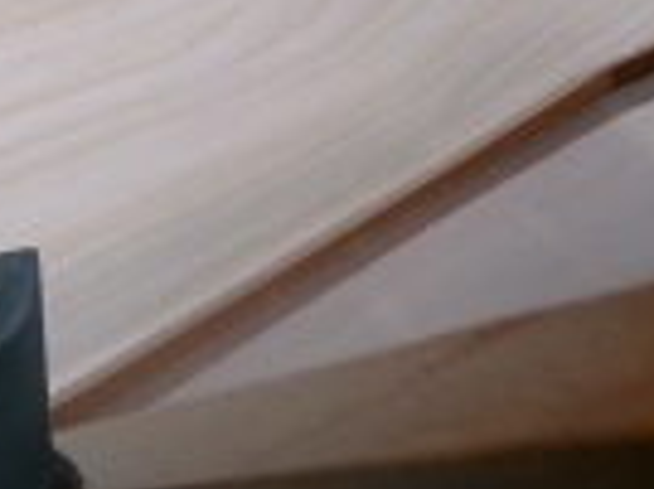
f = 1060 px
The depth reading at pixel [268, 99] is 37 cm.
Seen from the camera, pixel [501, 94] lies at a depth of 43 cm.
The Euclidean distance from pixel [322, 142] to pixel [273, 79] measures 3 cm.
